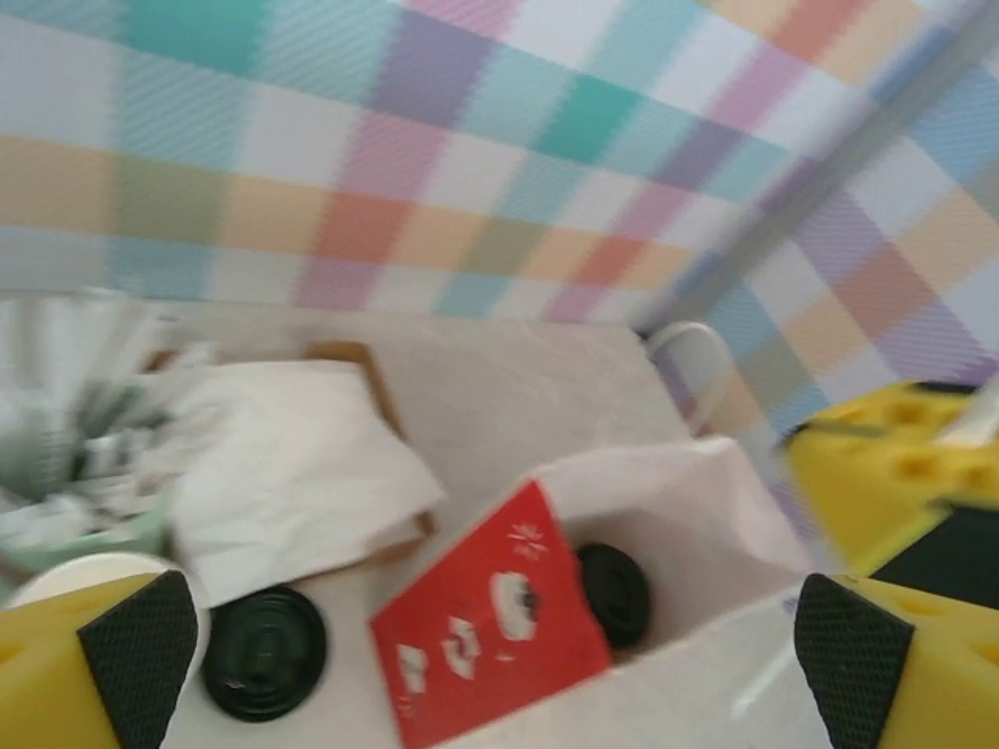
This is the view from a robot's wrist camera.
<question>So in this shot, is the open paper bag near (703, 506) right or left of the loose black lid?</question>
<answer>Right.</answer>
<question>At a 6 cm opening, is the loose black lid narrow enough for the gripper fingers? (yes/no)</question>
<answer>No.</answer>
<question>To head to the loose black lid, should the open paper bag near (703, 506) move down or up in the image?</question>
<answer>Down.</answer>
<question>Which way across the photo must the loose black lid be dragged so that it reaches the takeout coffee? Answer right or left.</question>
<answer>Right.</answer>
